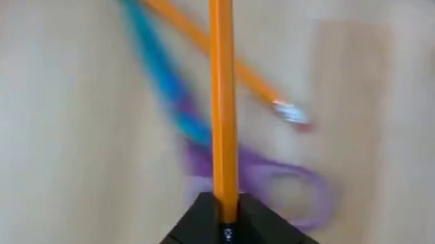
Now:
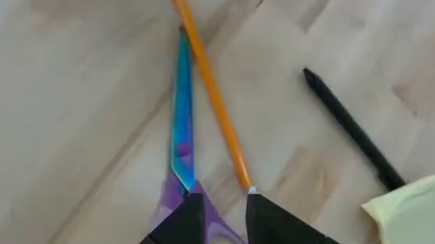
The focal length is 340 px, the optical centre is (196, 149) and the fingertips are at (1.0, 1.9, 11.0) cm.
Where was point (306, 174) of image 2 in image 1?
[345, 51]
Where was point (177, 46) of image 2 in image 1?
out of view
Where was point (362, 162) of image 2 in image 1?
out of view
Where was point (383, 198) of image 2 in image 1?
out of view
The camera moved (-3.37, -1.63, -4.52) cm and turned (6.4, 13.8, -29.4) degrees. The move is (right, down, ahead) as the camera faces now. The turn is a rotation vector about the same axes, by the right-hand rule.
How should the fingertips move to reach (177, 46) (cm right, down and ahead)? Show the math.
In image 1: out of view, so can't triangulate
Depth by eye ≈ 24.1 cm
Right of the camera = (x - centre x) × depth / focal length = (177 - 196) × 24.1 / 340 = -1.3 cm
Down from the camera = (y - centre y) × depth / focal length = (46 - 149) × 24.1 / 340 = -7.3 cm
Offset = (right, down, depth) - fingertips = (-1.3, -7.3, 24.1) - (1.0, 1.9, 11.0) = (-2.3, -9.2, 13.1) cm
Is that point where the fingertips would close? no
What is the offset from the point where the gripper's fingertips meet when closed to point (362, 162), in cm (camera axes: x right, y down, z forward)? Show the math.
In image 1: out of view, so can't triangulate
Depth by eye ≈ 26.8 cm
Right of the camera = (x - centre x) × depth / focal length = (362 - 196) × 26.8 / 340 = 13.1 cm
Down from the camera = (y - centre y) × depth / focal length = (162 - 149) × 26.8 / 340 = 1.0 cm
Offset = (right, down, depth) - fingertips = (13.1, 1.0, 26.8) - (1.0, 1.9, 11.0) = (12.1, -0.9, 15.8) cm
Is that point where the fingertips would close? no
